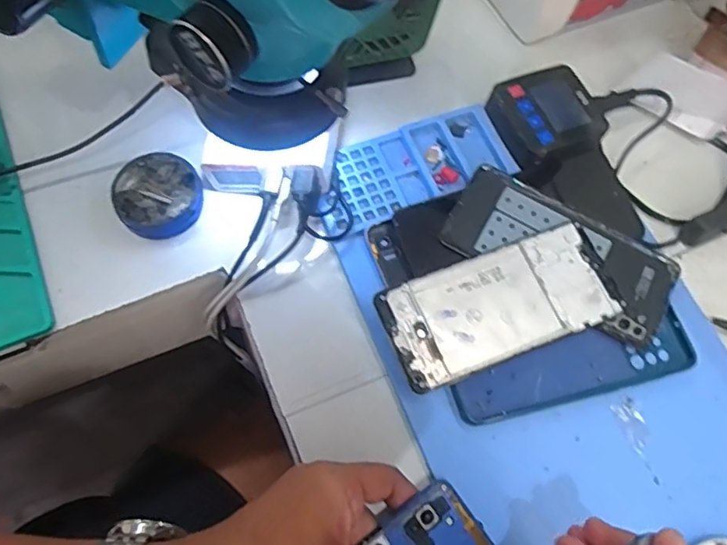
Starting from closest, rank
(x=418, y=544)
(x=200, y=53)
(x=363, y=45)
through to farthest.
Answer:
1. (x=200, y=53)
2. (x=418, y=544)
3. (x=363, y=45)

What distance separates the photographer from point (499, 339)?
38.7 cm

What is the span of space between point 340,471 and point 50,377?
26.5 centimetres

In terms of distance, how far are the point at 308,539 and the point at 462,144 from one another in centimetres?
30.2

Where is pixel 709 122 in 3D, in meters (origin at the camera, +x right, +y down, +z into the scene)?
(0.271, -0.118, 0.482)

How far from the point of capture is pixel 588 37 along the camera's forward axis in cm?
54.2

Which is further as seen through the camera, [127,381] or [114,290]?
[127,381]

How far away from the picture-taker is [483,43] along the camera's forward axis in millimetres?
513

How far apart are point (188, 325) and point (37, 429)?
0.800 metres

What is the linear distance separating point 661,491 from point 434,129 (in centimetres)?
28.9

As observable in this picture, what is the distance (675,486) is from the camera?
375 millimetres

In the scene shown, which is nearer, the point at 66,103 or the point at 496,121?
the point at 496,121

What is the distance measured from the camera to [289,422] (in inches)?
14.81

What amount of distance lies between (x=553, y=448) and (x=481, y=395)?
54 mm

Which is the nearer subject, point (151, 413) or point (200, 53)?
point (200, 53)

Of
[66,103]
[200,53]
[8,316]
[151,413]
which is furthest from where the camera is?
[151,413]

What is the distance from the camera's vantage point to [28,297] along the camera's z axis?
388mm

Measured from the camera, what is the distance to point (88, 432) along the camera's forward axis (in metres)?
1.065

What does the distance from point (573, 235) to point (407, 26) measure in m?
0.198

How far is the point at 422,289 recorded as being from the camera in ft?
1.290

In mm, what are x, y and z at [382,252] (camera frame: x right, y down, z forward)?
(13, -14, 420)

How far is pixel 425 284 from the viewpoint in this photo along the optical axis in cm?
39.4

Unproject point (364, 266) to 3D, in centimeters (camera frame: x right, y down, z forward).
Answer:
(0.0, -0.4, 41.8)
